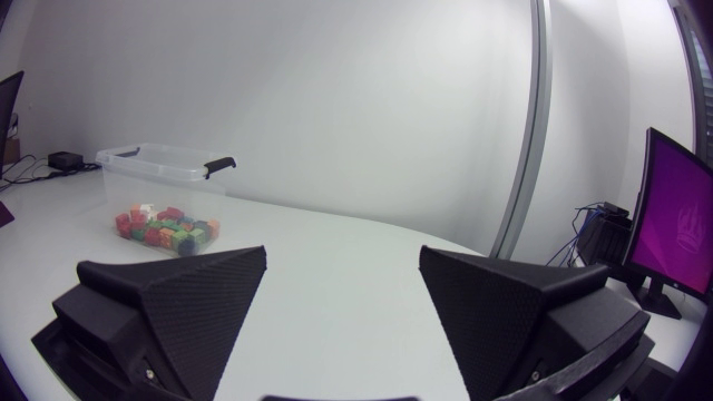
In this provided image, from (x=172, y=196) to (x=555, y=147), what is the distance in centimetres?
124.7

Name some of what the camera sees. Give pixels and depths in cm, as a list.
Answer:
- container (168, 172): 31.7 cm

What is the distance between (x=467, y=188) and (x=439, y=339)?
620mm

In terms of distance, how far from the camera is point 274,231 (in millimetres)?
599

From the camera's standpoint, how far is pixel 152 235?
1.206ft

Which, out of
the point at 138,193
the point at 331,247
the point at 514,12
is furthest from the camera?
the point at 514,12

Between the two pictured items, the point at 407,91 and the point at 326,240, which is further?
the point at 407,91

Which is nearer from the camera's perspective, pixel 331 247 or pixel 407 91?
pixel 331 247

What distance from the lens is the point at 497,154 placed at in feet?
2.611

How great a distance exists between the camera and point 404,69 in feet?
2.353

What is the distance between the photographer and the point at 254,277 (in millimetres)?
88

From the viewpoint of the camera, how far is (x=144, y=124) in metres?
0.701

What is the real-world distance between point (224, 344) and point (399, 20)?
0.873 metres

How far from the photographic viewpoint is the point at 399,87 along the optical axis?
731mm

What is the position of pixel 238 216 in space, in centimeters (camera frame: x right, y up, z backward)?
(-28.8, -7.8, -63.6)

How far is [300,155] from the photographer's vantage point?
2.517 ft

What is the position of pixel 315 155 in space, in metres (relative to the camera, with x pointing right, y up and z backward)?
(-0.094, 0.099, -0.770)

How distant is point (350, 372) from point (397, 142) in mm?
658
